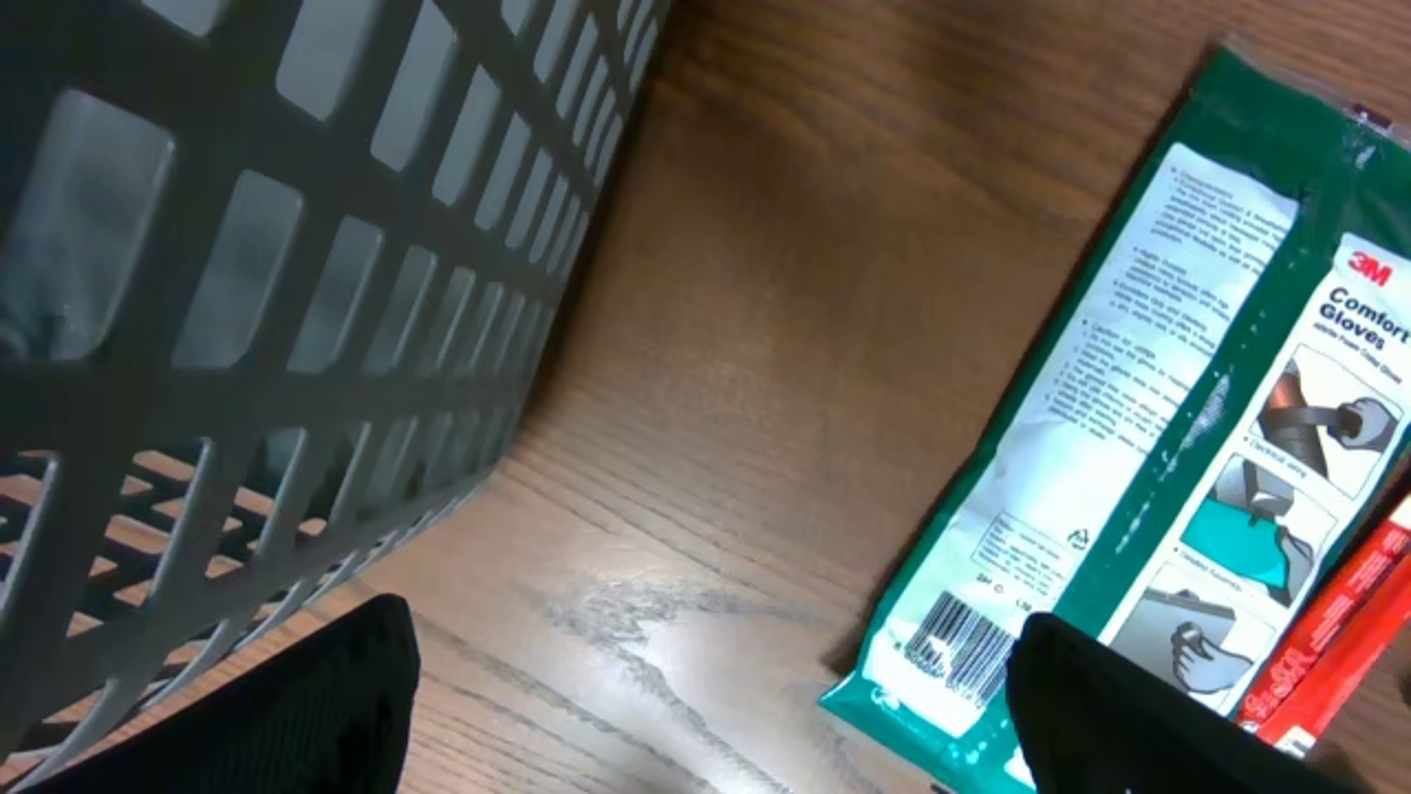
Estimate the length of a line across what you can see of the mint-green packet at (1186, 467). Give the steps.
Real span ≈ 13.6 cm
Edges: (1022, 369), (1336, 557)
Apparent span = √((1336 − 1022)² + (557 − 369)²) = 366 px
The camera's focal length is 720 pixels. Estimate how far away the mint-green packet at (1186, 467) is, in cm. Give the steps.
Depth = focal length × real span ÷ apparent span = 720 × 13.6 ÷ 366 = 26.8 cm
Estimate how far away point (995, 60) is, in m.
0.291
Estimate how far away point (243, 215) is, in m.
0.090
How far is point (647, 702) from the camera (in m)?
0.298
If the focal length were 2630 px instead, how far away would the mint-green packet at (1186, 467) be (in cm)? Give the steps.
Depth = focal length × real span ÷ apparent span = 2630 × 13.6 ÷ 366 = 97.7 cm
